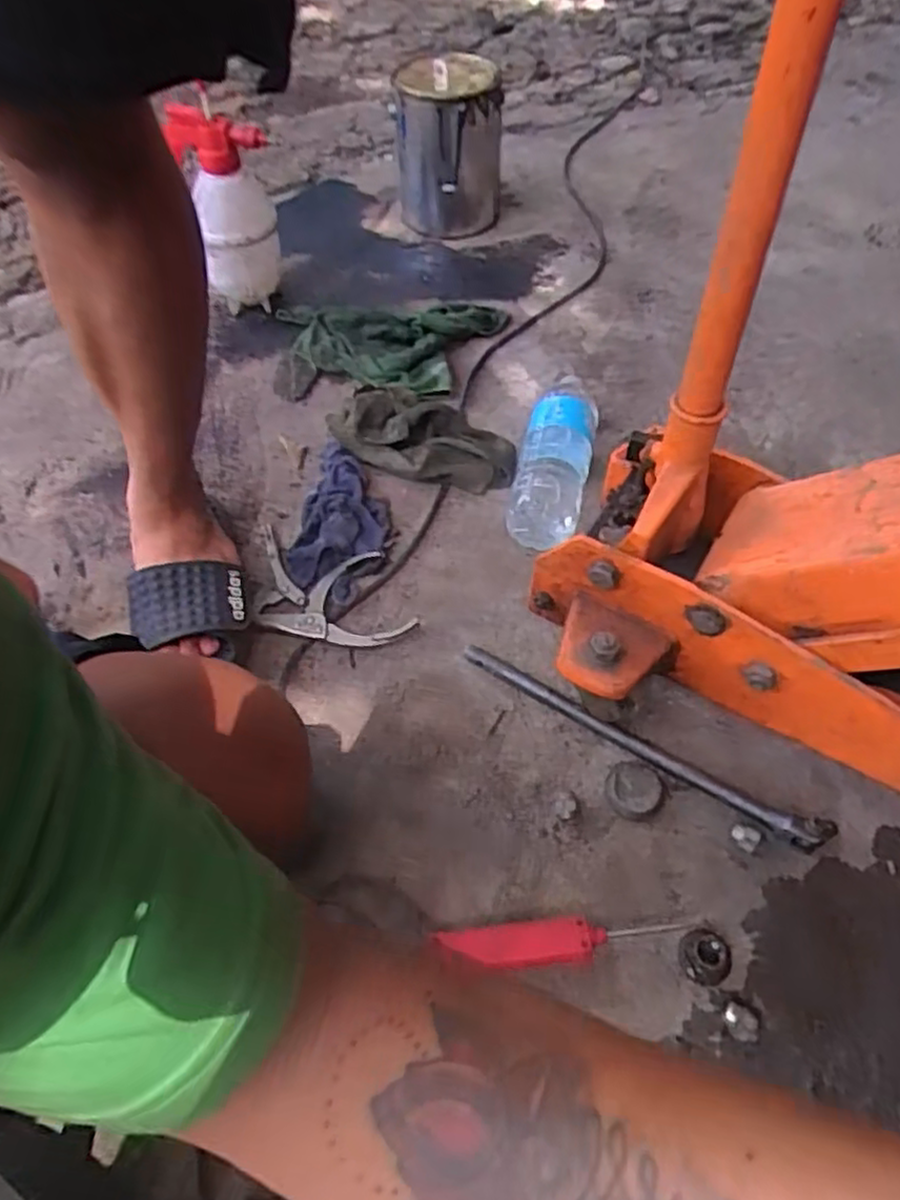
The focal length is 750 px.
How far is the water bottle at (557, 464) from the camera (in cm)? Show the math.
Edges: (573, 377), (534, 551)
True size parallel to the image plane: about 20.9 cm
Apparent size = sqrt((573 - 534)^2 + (551 - 377)^2) = 178 px
Depth = focal length * true size / apparent size = 750 * 20.9 / 178 = 88.1 cm
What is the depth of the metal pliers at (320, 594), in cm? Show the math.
Edges: (264, 593), (413, 630)
True size parallel to the image plane: about 16.4 cm
Apparent size = sqrt((413 - 264)^2 + (630 - 593)^2) = 154 px
Depth = focal length * true size / apparent size = 750 * 16.4 / 154 = 79.9 cm
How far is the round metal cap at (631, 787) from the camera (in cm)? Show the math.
Edges: (604, 789), (666, 789)
True size parallel to the image plane: about 5.5 cm
Apparent size = 666 - 604 = 62 px
Depth = focal length * true size / apparent size = 750 * 5.5 / 62 = 66.5 cm
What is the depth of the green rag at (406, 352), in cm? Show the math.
Edges: (278, 320), (508, 312)
True size parallel to the image plane: about 31.8 cm
Apparent size = sqrt((508 - 278)^2 + (320 - 312)^2) = 230 px
Depth = focal length * true size / apparent size = 750 * 31.8 / 230 = 103.7 cm
